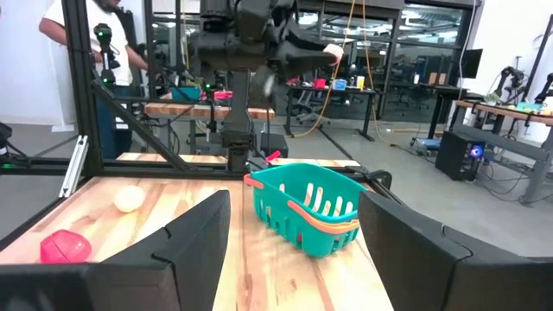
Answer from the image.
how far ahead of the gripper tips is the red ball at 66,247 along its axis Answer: 216 mm.
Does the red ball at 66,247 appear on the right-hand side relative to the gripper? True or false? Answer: False.
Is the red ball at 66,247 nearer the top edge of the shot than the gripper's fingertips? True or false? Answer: False.
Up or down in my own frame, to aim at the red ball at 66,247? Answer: Down.
